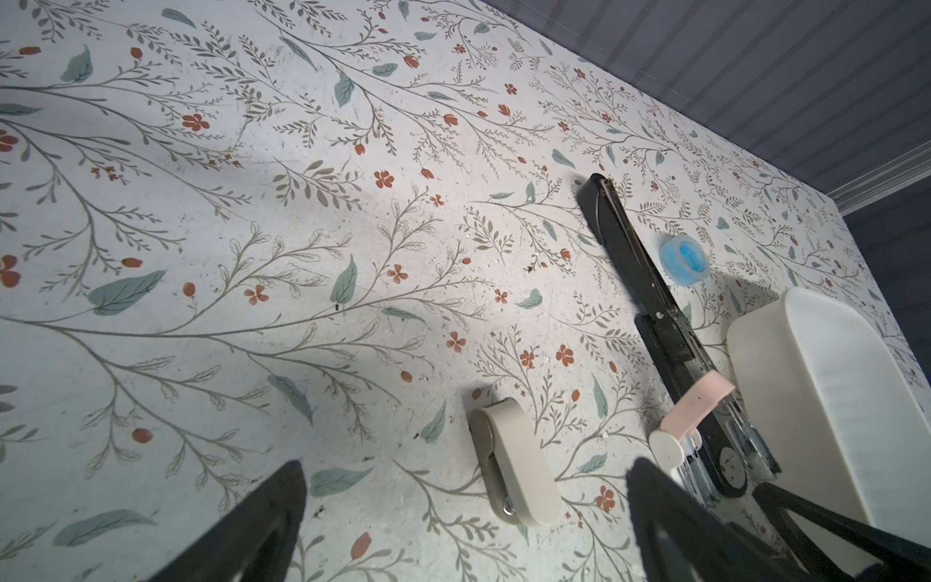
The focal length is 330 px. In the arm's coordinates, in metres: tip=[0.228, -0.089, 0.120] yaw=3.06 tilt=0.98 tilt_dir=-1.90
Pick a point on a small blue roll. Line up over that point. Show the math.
Small blue roll: at (683, 259)
Spot straight below the gripper: (394, 475)
Error right in the image ≈ 0.281 m
Error up in the image ≈ 0.184 m
Image right, in the arm's axes = (cos(yaw), sin(yaw)) = (cos(3.06), sin(3.06)) = (-0.997, 0.082)
Image up, in the arm's axes = (-sin(yaw), cos(yaw)) = (-0.082, -0.997)
Move = error right × image right + error up × image up = 0.281 × (-0.997, 0.082) + 0.184 × (-0.082, -0.997) = (-0.295, -0.160) m
Target = tip + move = (0.228, -0.089) + (-0.295, -0.160) = (-0.067, -0.249) m
Distance to move = √((-0.295)² + (-0.160)²) = 0.336 m
Lined up to begin with (within 0.02 m)? 0.336 ≥ 0.02, so no
